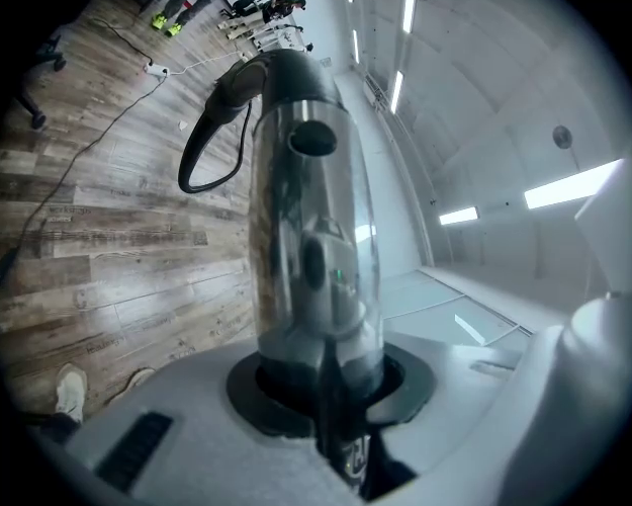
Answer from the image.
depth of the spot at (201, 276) approx. 77.1 cm
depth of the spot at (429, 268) approx. 352.7 cm
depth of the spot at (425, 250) approx. 370.3 cm
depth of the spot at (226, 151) approx. 114.6 cm
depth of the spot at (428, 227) approx. 365.0 cm
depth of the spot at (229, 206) approx. 112.0 cm
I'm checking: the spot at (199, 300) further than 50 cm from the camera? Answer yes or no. yes
